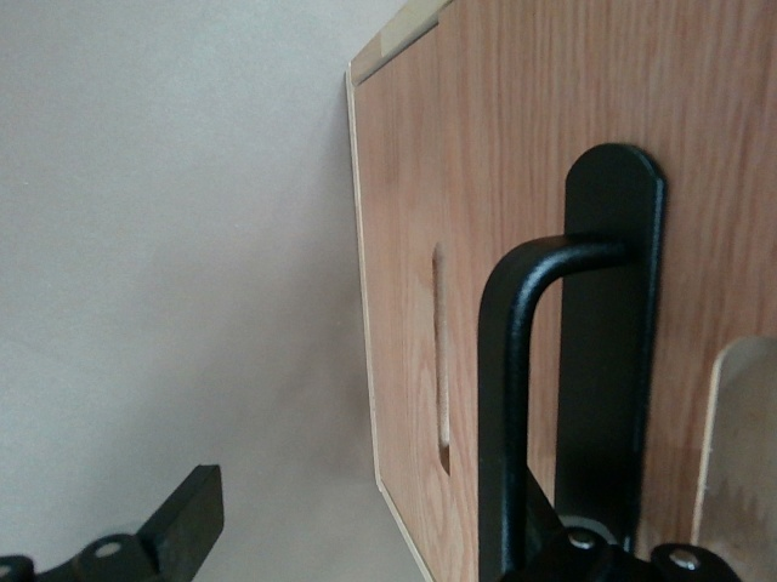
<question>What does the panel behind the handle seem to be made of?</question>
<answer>Wood or wood veneer</answer>
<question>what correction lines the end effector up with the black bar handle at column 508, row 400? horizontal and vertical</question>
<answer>37 millimetres to the right, 40 millimetres up</answer>
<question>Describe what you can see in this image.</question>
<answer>A close view shows a light brown panel with visible grain, a narrow slot and a cutout at the right edge. A black handle on a rounded backplate is mounted on it, and dark gripper fingers reach in from the bottom. The background on the left is a plain grey surface.</answer>
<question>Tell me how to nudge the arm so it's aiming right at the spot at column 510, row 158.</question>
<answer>52 millimetres to the right, 99 millimetres up</answer>
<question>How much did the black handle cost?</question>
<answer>The photo doesn't show what the handle cost, so I can't tell.</answer>
